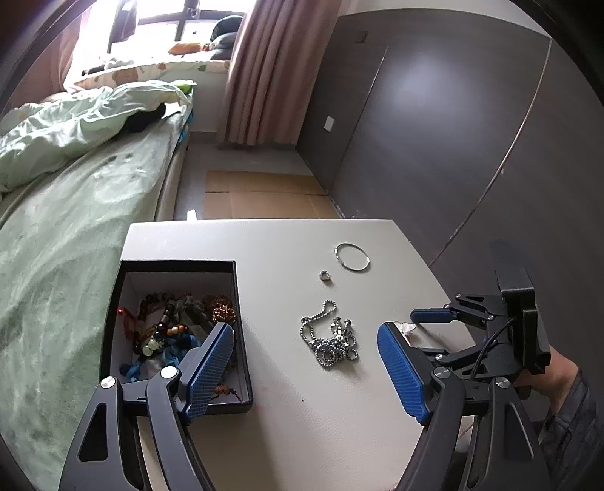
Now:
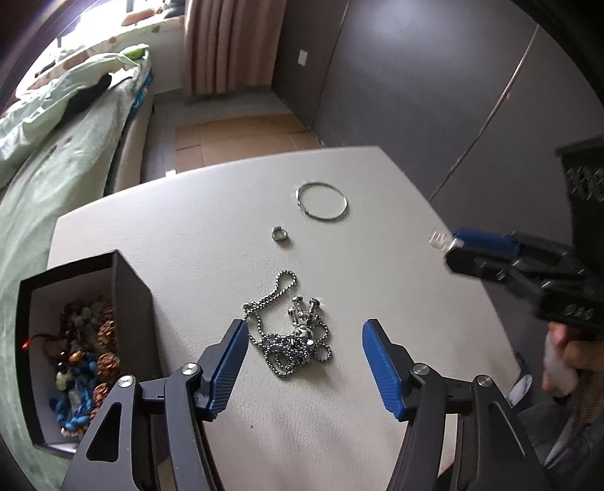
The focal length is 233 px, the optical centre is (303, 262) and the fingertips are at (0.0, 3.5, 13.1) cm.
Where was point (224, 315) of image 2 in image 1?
[286, 323]
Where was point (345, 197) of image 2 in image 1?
[368, 257]
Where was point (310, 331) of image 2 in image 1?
[346, 338]
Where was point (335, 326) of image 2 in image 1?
[360, 339]
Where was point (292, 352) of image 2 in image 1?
[334, 350]
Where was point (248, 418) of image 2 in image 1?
[301, 395]
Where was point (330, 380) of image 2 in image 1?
[357, 373]
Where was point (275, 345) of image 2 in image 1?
[322, 346]
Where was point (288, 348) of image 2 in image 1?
[332, 347]
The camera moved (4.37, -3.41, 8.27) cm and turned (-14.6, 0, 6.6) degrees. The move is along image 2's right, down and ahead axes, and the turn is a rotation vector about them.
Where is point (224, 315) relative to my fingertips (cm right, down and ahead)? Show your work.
In image 1: (286, 323)
Lens distortion: too large to triangulate
Depth ≈ 15.4 cm
Right of the camera ≈ -5.6 cm
Down from the camera ≈ 3.7 cm
From the fingertips = (right, down, depth) - fingertips = (-5.6, 3.7, 15.4) - (0.0, 3.5, 13.1) = (-5.6, 0.2, 2.3) cm
Between the fingers? no
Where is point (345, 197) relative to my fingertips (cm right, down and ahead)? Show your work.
In image 1: (368, 257)
Lens distortion: small
Corrected for the turn = (368, 257) rotated by (14.6, 0, -6.6) degrees = (366, 188)
Parallax in x = 366 - 345 = 21 px
Pixels from centre = 366 - 303 = 63 px
Depth = (focal length · move right - pixels from centre · move ahead) / parallax = (233 · 4.37 - 63 · 8.27) / 21 = (1018.21 - 521.01) / 21 = 497.2 / 21 = 23.7 cm
Right of the camera ≈ 4.5 cm
Down from the camera ≈ -6.9 cm
From the fingertips = (right, down, depth) - fingertips = (4.5, -6.9, 23.7) - (0.0, 3.5, 13.1) = (4.5, -10.4, 10.6) cm
Between the fingers? no
